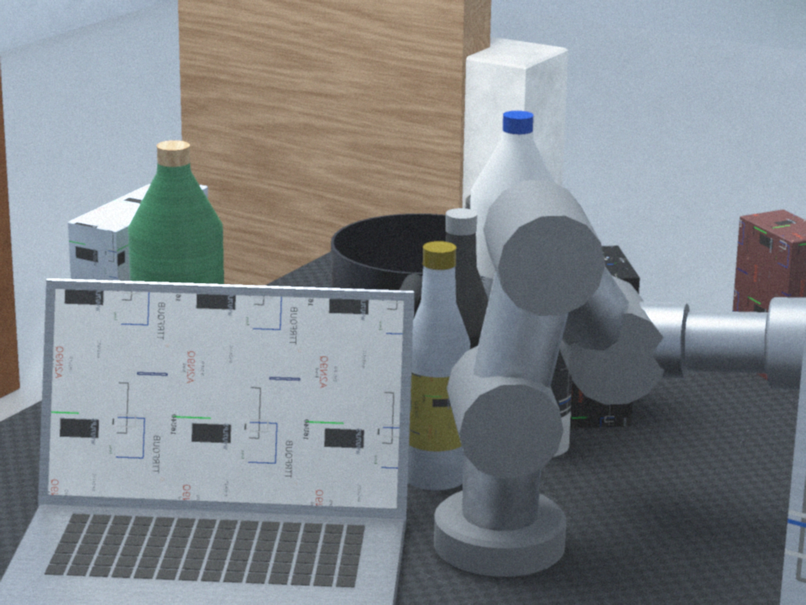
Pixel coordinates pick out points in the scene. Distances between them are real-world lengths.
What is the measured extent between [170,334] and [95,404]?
9.3cm

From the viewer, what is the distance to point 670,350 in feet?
5.722

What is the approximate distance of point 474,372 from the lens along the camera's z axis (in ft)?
5.552

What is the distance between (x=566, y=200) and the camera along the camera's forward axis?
1655 millimetres

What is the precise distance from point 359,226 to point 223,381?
48.4 cm

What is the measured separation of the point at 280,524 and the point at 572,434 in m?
0.358

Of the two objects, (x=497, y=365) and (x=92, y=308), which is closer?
(x=497, y=365)

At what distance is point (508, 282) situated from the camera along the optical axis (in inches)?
63.78

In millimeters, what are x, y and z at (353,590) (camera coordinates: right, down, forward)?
(-42, 240, 1664)

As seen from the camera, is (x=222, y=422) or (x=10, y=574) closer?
(x=10, y=574)

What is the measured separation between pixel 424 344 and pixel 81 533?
0.350m

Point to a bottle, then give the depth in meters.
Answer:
[434,373], 1.825 meters

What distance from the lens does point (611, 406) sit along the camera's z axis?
1.997 metres

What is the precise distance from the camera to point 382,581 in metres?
1.678

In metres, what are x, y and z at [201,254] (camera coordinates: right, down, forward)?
(-0.185, -0.044, 1.824)

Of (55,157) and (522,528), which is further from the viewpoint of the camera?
(55,157)

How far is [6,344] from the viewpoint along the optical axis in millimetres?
3791

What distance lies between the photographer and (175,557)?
171.2 cm
